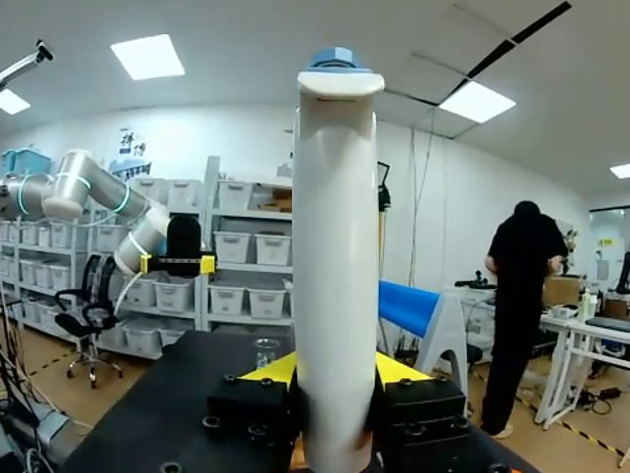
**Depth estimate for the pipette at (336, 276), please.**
0.07 metres.

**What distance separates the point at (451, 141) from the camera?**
3.08 metres.

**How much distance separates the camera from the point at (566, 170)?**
2.94 metres.

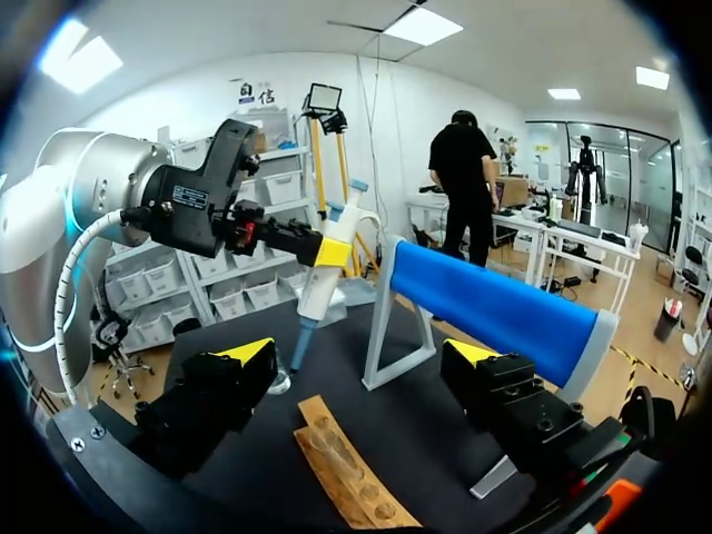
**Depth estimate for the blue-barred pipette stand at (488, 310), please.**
0.19 metres.

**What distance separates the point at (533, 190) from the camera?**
2.84 metres.

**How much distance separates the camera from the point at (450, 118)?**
2.87 metres.

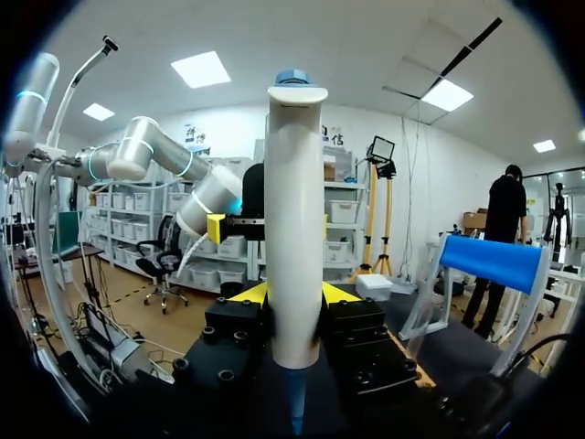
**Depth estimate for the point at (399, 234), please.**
2.41 metres.

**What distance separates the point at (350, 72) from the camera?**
1.69 metres.

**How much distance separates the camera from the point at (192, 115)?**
2.49 metres.

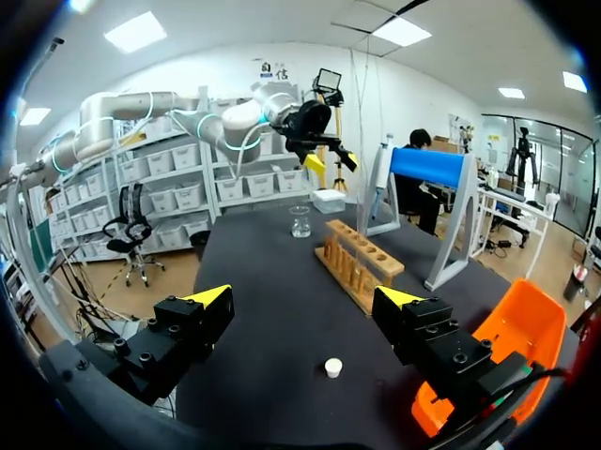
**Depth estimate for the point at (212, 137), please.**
0.54 metres.

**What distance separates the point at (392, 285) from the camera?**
0.37 metres.

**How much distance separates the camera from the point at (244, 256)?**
0.52 metres.

